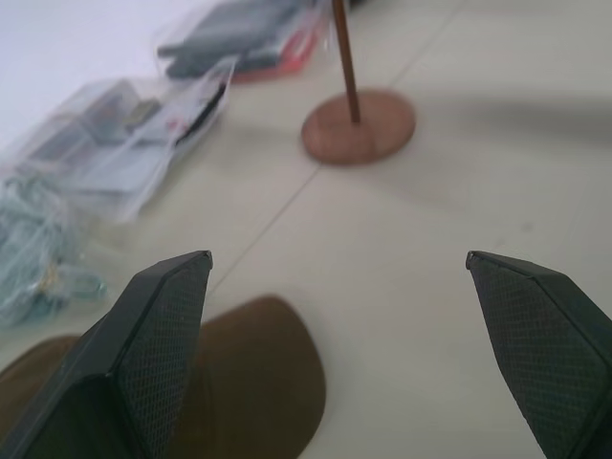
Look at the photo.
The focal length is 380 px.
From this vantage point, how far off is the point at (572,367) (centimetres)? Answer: roughly 6.4 centimetres
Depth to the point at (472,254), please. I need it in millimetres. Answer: roughly 105 millimetres
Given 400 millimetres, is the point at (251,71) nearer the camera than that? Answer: no
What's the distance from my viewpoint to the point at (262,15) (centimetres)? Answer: roughly 62.5 centimetres
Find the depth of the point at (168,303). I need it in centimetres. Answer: roughly 7.3 centimetres
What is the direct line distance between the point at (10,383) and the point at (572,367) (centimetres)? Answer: roughly 28.2 centimetres
